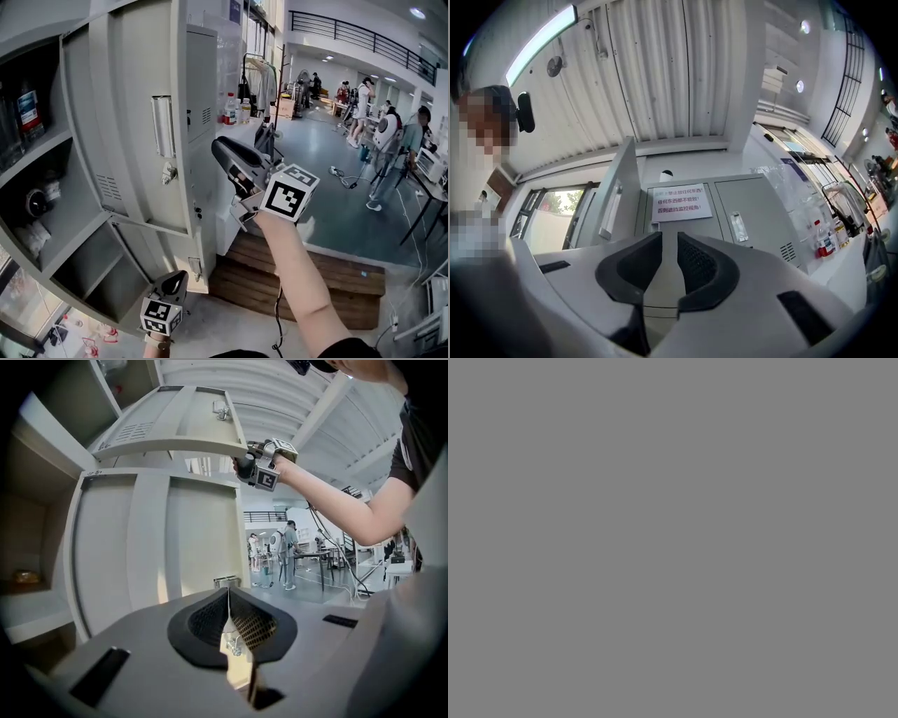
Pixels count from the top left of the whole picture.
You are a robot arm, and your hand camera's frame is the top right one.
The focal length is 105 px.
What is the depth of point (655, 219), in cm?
35.5
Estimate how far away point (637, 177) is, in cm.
39.0
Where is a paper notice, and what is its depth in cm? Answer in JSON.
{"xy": [681, 203], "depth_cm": 38.9}
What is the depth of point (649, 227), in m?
0.338
